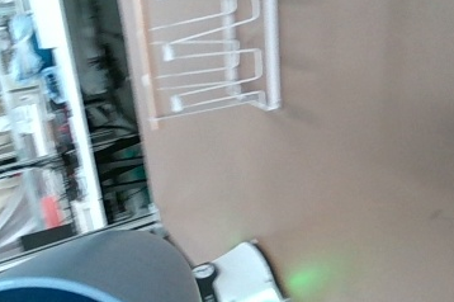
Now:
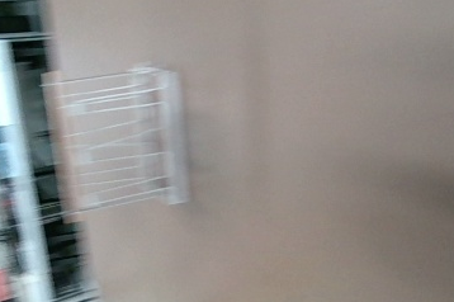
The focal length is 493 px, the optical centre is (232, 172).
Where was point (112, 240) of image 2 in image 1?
[179, 160]
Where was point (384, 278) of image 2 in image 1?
out of view
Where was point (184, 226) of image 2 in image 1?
[275, 137]
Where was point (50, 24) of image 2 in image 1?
out of view
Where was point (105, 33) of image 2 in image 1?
out of view
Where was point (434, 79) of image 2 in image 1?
out of view
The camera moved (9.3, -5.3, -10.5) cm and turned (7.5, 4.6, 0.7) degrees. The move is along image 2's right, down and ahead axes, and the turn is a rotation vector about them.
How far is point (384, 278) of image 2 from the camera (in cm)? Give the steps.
Same point in image 1: out of view, so can't triangulate
Depth by eye ≈ 49.9 cm
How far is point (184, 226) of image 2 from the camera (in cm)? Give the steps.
Same point in image 1: (275, 137)
Lens distortion: small
Corrected for the turn = (275, 137) rotated by (-7.5, -4.6, -0.7) degrees = (235, 201)
Parallax in x = 235 - 184 = 51 px
Pixels from centre = 235 - 232 = 3 px
Depth = (focal length * move right - pixels from centre * move ahead) / parallax = (493 * 9.3 - 3 * (-10.5)) / 51 = (4584.9 - (-31.5)) / 51 = 4616.4 / 51 = 90.5 cm
